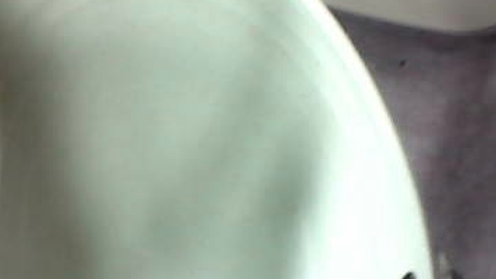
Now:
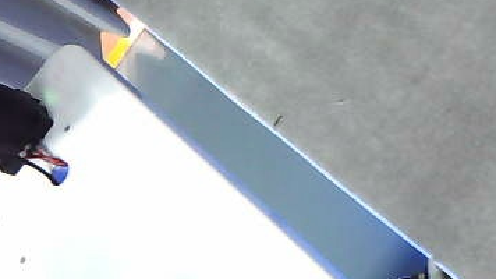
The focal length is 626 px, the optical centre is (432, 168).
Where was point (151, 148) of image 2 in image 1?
out of view
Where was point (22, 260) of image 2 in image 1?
out of view
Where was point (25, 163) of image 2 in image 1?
out of view
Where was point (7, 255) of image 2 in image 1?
out of view
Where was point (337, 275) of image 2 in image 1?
out of view
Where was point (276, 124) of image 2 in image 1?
out of view
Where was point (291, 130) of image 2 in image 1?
out of view
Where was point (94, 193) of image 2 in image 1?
out of view
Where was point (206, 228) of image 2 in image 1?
out of view
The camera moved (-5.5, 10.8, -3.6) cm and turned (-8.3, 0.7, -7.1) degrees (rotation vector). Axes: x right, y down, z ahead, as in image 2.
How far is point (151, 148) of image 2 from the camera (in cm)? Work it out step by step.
In image 1: out of view, so can't triangulate
Depth ≈ 45.9 cm
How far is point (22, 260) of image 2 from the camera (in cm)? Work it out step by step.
In image 1: out of view, so can't triangulate
Depth ≈ 48.1 cm
